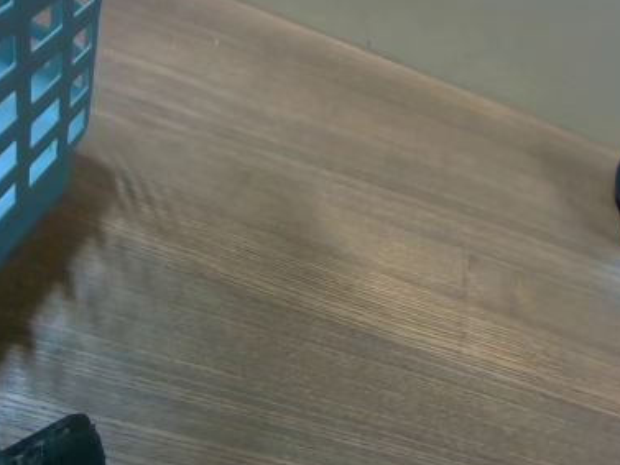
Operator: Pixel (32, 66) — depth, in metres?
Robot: I'd say 0.217 metres.
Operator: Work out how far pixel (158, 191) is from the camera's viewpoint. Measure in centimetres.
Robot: Approximately 34.4 centimetres.
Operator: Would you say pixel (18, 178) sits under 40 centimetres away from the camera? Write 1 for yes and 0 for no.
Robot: 1
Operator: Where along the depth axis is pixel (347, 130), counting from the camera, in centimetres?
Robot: The camera is 45.3 centimetres from pixel (347, 130).
